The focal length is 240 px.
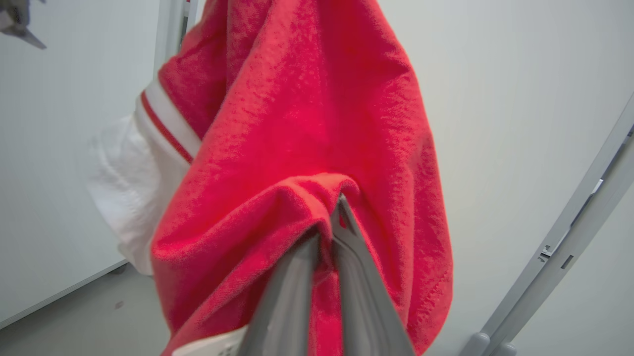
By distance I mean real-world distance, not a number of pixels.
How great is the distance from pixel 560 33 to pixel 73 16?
0.87 meters

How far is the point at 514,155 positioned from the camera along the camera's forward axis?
0.49m

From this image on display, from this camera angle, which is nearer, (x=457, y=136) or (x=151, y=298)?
(x=457, y=136)

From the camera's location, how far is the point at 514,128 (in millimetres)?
480

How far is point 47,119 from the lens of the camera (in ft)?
1.34

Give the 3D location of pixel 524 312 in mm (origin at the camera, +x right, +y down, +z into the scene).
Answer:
(484, 313, 541)

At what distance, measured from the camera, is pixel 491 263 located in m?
0.55

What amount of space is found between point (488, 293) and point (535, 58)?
51.7 cm

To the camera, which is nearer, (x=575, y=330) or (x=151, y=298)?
(x=575, y=330)

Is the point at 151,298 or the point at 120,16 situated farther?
the point at 151,298

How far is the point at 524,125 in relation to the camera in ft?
1.55

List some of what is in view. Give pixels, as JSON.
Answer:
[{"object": "cloth", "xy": [329, 205]}]

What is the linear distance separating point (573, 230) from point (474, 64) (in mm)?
408

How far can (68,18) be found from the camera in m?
0.38

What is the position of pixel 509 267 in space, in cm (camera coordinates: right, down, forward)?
(43.6, 20.3, 53.5)

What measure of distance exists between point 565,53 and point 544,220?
0.33 metres

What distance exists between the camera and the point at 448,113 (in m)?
0.51

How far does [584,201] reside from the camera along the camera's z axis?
47.1cm
